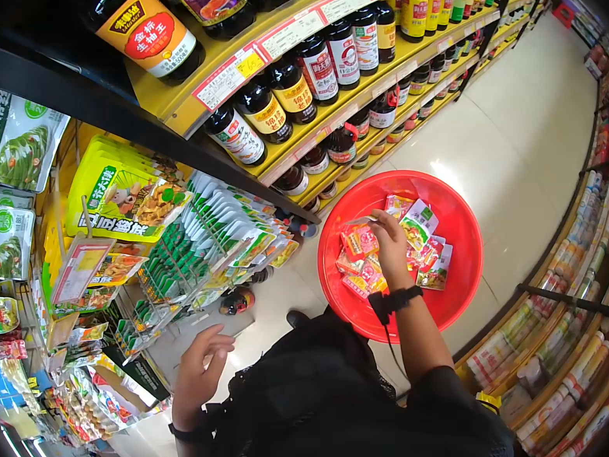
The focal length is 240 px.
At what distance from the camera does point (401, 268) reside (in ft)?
1.346

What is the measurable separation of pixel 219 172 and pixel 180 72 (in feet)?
0.606

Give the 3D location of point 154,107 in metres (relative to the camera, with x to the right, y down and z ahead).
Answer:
(-0.183, -0.150, 0.224)

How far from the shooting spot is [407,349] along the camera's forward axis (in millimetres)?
358

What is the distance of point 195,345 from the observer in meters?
0.303

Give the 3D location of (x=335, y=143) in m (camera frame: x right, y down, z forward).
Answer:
(0.091, -0.249, 0.671)

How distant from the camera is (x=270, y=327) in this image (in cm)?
131.5

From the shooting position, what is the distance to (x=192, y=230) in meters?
0.448

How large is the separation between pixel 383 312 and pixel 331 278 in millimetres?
380

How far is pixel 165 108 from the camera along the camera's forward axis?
0.219 m

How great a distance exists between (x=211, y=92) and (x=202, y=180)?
24.4 cm

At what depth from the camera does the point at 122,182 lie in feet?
0.699

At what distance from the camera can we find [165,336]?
660 mm

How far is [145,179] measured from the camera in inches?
9.39

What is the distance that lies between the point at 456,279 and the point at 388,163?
0.772 meters

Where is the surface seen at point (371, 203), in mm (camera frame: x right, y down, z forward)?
(232, -88, 810)
